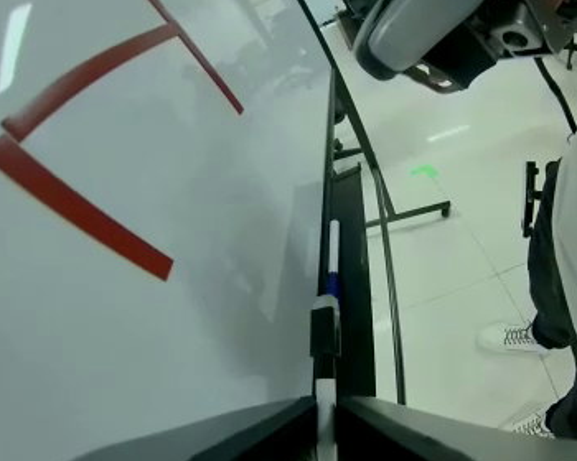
From the camera, how far is the tray at (351, 249)? Answer in a sentence.
The distance from the camera to the tray at (351, 249) is 239 mm.
How far does the point at (391, 221) lie from the point of view of this shot? Answer in a sentence.
In this image, the depth of the point at (391, 221) is roughly 1192 mm.
The point at (358, 374) vs the point at (391, 135), which is nearer the lens? Answer in a sentence.
Comparing the point at (358, 374) and the point at (391, 135), the smaller distance from the camera belongs to the point at (358, 374).
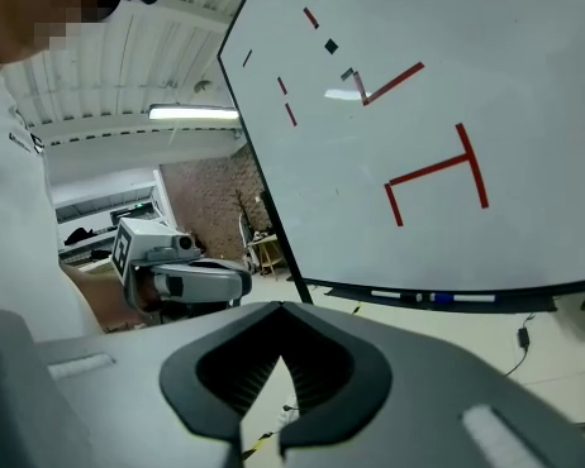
From the camera, how far is the point at (414, 111)? Answer in a sentence.
The distance from the camera to the point at (414, 111) is 224 mm.
How far does the blue marker at (441, 299) lie from the point of view of this shot? Answer in a sentence.
In this image, the depth of the blue marker at (441, 299) is roughly 290 mm.
The point at (205, 148) vs the point at (372, 109), which is nearer the lens? Answer in a sentence.
Comparing the point at (205, 148) and the point at (372, 109), the smaller distance from the camera belongs to the point at (372, 109).
